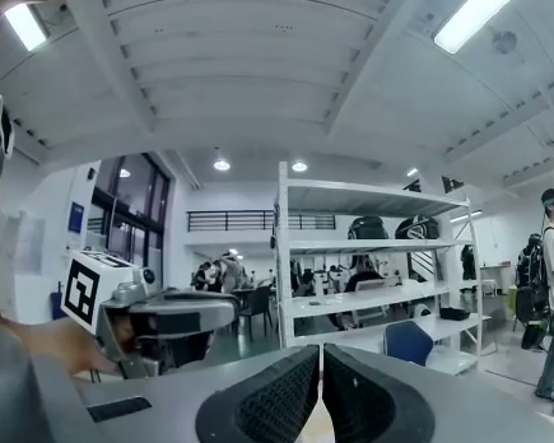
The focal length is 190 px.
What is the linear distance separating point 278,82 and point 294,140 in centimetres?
65.2

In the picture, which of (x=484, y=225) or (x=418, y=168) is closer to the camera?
(x=418, y=168)

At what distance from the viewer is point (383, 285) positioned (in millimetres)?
2032

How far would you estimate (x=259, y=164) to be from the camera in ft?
22.353

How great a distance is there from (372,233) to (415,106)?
155.2 cm

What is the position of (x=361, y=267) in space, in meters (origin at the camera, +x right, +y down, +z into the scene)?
(0.894, 0.490, 1.879)

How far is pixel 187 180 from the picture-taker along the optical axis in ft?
24.891

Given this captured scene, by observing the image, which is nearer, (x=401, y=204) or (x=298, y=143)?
(x=401, y=204)

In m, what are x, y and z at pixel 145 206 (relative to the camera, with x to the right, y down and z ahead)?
(-4.029, -0.539, 5.642)

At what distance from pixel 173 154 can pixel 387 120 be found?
20.053 feet

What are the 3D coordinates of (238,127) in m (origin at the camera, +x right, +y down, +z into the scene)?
(-0.440, -1.028, 2.101)

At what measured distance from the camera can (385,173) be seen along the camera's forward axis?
19.373 ft

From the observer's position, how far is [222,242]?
7.614 m

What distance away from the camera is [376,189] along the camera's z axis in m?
1.365

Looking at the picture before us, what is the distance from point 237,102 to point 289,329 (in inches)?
83.42

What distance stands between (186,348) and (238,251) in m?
7.874

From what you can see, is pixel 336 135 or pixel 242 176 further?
pixel 242 176

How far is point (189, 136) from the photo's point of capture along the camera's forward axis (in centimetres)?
205.6

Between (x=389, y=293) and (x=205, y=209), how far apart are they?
25.230ft

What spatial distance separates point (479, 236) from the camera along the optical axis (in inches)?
141.92

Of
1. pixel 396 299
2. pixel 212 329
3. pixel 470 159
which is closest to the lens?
pixel 212 329

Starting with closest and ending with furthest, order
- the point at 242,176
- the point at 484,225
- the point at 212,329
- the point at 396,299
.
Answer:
the point at 212,329 < the point at 396,299 < the point at 484,225 < the point at 242,176

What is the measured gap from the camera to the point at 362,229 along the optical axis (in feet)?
5.057
